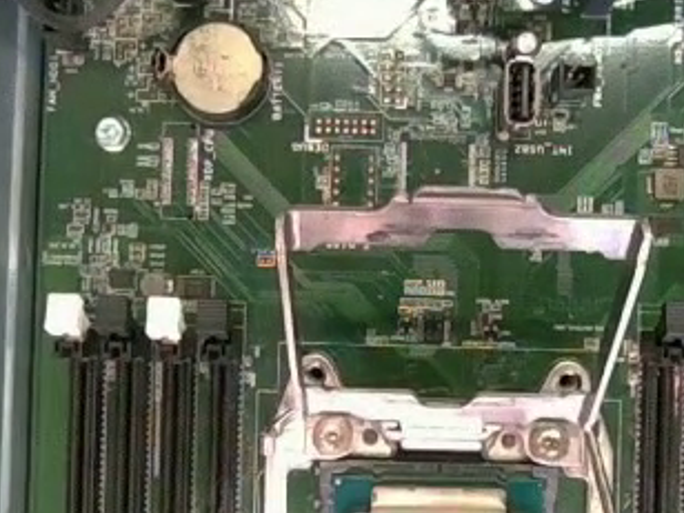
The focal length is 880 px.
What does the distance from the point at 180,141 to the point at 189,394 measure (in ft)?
0.184

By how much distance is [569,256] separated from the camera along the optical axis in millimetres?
193

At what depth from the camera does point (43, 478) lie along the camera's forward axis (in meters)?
0.196

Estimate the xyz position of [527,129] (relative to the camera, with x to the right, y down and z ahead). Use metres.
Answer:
(0.041, -0.028, 0.194)

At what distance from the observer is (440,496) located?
18.6 centimetres

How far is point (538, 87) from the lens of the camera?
0.181 metres

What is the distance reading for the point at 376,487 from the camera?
18.7 centimetres

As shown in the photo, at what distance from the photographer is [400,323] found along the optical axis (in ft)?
0.640

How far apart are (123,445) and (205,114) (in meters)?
0.074

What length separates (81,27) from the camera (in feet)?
0.612

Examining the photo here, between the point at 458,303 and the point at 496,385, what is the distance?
0.020m

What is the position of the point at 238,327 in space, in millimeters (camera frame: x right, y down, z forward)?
(-23, 16, 196)

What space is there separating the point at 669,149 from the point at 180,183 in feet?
0.358

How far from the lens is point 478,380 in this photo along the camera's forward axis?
0.635 ft
